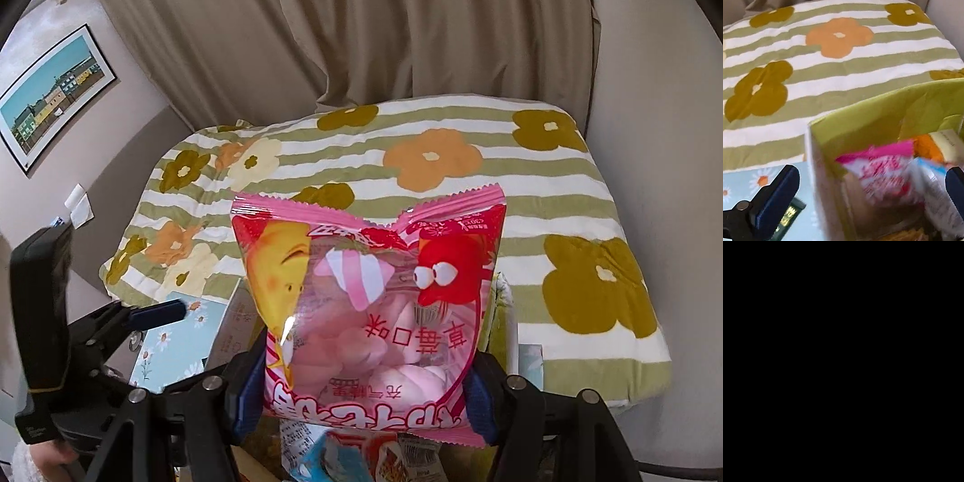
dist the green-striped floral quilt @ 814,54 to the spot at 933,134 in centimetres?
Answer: roughly 59 cm
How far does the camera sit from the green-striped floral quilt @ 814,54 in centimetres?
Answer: roughly 69 cm
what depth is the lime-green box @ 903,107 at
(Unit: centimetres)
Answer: roughly 22 cm
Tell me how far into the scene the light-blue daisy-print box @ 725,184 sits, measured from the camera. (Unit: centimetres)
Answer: roughly 28 cm
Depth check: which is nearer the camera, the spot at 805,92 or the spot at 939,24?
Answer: the spot at 805,92
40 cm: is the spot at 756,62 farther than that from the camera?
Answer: yes
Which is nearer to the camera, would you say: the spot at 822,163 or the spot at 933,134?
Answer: the spot at 822,163
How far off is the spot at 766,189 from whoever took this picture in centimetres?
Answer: roughly 8 cm
